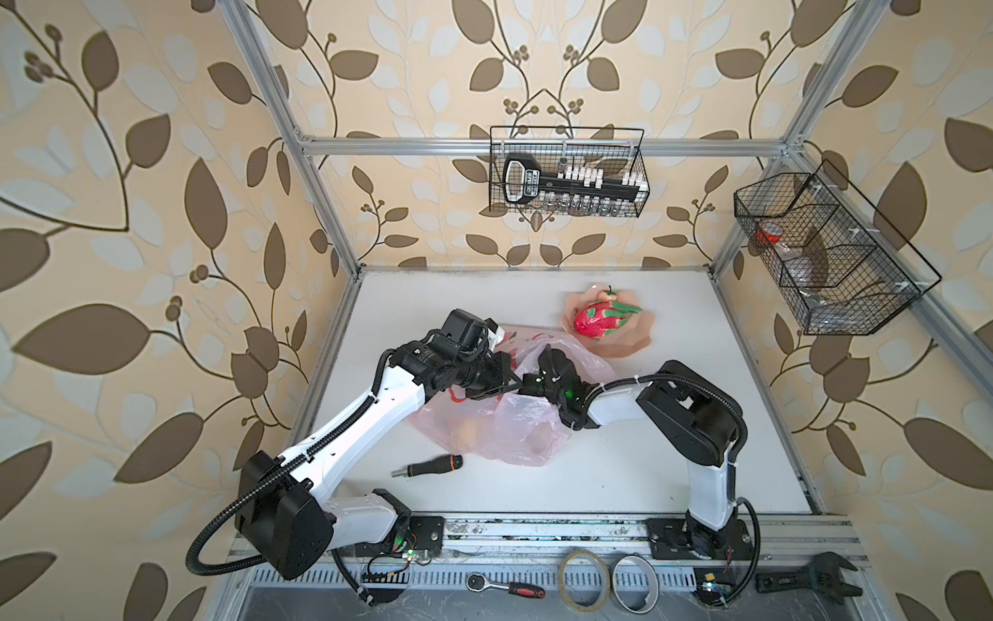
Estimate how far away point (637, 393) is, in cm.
57.2
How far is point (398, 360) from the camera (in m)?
0.545
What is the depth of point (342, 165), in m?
0.991
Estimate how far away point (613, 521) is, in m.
0.786
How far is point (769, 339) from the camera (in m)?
1.018
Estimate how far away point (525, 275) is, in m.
1.223
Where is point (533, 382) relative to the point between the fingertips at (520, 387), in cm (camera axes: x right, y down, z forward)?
2.9, 0.0, 5.1
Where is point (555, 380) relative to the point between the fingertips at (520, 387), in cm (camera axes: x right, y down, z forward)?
6.6, -2.1, -3.6
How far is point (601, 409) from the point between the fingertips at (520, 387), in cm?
16.4
